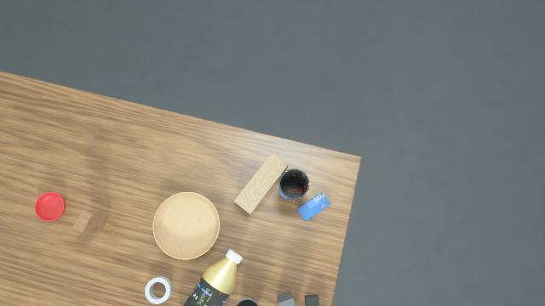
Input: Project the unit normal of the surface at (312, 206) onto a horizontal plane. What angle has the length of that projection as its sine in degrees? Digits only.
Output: 0
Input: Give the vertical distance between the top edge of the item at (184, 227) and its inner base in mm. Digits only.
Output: 22
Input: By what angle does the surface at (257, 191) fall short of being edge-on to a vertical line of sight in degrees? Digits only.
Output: 90
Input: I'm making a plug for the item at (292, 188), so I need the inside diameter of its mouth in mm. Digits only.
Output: 51
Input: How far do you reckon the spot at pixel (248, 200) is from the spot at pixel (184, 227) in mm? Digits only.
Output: 141
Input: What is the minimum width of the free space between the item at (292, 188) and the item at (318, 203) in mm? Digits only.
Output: 14
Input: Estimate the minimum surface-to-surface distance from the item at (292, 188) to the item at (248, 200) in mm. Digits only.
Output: 6
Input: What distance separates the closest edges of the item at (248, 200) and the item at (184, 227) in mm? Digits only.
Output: 37
